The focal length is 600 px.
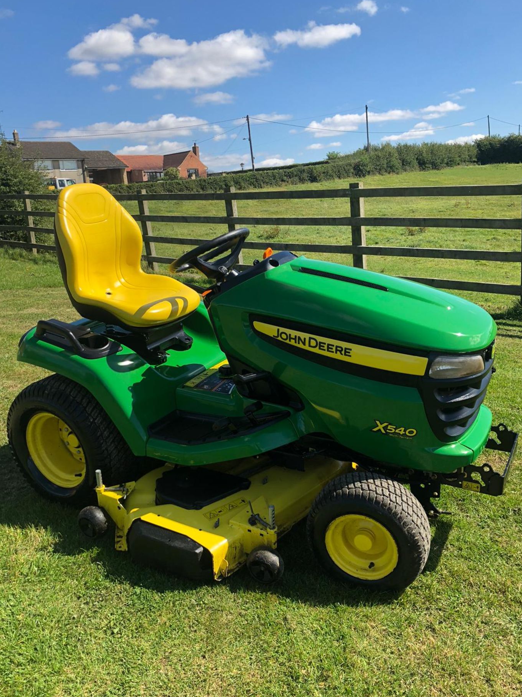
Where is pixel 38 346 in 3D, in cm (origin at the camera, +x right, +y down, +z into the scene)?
(-123, -1, 333)

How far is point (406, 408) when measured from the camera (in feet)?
7.74

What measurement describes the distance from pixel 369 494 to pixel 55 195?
38.3ft

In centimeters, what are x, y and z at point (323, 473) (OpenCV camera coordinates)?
(31, 62, 297)

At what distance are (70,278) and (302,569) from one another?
1906 millimetres

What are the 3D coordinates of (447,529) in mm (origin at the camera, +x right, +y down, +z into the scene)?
(910, 879, 2919)

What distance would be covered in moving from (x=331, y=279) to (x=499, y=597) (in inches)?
58.7

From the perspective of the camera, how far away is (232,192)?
8.77 m

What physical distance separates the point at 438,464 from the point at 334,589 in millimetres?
709

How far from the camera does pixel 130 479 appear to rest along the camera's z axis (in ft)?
10.6

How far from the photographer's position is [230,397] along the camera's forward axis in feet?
9.94

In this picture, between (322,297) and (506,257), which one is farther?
(506,257)

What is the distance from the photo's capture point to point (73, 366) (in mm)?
3120

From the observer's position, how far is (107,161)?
225 feet

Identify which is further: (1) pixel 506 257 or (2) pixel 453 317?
(1) pixel 506 257

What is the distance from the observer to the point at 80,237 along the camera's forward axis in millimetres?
3360

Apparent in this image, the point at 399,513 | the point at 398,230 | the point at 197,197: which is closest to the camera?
the point at 399,513

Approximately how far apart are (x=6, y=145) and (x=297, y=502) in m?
14.3

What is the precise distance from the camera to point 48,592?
2.63 m

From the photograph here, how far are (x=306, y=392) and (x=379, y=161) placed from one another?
42.0 m

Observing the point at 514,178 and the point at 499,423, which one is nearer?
the point at 499,423

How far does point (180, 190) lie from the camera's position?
36.8 m

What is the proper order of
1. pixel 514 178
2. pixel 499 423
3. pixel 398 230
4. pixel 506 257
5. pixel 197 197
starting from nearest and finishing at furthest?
pixel 499 423 → pixel 506 257 → pixel 197 197 → pixel 398 230 → pixel 514 178
